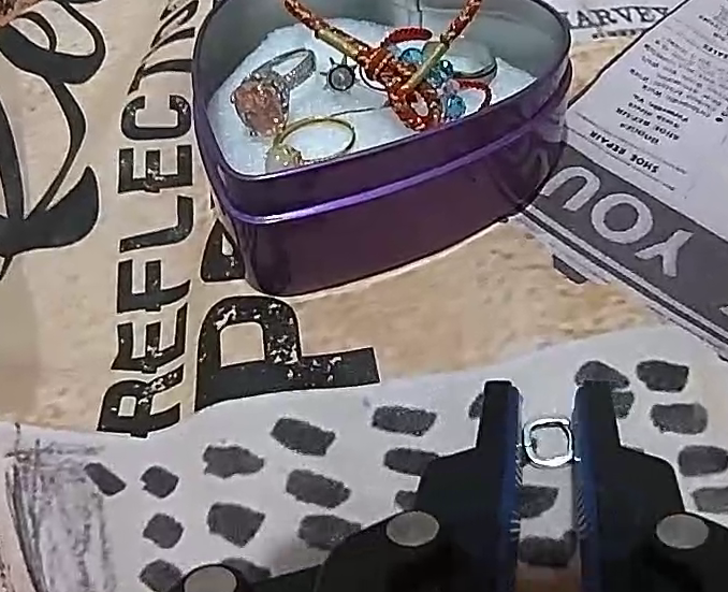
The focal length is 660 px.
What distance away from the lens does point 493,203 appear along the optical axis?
155 mm

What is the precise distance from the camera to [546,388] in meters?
0.128

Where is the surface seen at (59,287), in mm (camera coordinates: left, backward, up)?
(88, -175, 1)

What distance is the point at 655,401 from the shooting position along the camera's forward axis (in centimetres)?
12.1

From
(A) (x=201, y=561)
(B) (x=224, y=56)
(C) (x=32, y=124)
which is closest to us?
(A) (x=201, y=561)

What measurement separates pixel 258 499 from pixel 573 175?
11.4 centimetres

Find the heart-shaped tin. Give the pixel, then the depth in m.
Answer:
(379,233), 0.142 m

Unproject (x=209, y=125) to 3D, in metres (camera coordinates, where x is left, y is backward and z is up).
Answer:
(0.038, -0.150, 0.039)

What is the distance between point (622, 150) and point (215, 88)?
112 millimetres

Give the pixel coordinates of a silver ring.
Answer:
(548,443)

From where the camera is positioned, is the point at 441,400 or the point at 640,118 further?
the point at 640,118

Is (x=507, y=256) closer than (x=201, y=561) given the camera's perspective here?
No

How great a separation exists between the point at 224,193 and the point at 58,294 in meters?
0.074

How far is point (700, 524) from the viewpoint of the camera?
7.3 centimetres

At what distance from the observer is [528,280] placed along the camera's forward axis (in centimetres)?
14.6

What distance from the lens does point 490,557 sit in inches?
3.05

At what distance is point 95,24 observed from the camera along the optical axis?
0.249 m

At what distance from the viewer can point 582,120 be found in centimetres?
18.0

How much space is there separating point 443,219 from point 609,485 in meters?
0.078
